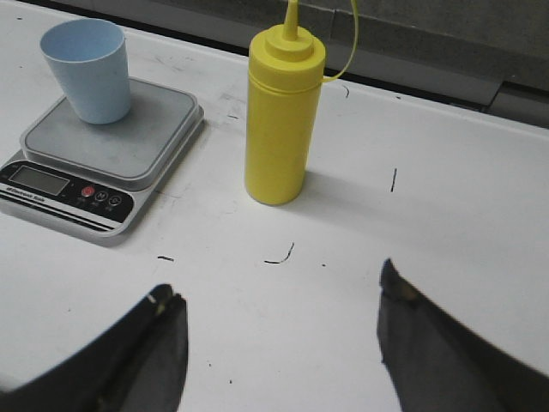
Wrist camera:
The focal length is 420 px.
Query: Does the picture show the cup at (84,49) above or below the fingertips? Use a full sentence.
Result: In the picture, the cup at (84,49) is above the fingertips.
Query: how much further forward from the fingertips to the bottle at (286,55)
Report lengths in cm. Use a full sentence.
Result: The axial distance from the jaws to the bottle at (286,55) is 24.0 centimetres.
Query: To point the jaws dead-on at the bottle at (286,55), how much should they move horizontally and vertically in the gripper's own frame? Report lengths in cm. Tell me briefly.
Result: Move 0.7 centimetres to the right and 5.8 centimetres up.
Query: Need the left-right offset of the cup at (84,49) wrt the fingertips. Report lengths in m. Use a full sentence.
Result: Lining my fingers up with the cup at (84,49) takes a sideways move of 0.195 metres to the left.
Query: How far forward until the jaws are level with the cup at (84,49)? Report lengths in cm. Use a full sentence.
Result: Along the gripper's pointing direction, the cup at (84,49) lies ahead of the fingertips by 35.7 centimetres.
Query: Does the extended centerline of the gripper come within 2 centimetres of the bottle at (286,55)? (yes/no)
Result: no
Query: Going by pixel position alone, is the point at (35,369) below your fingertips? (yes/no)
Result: Yes.
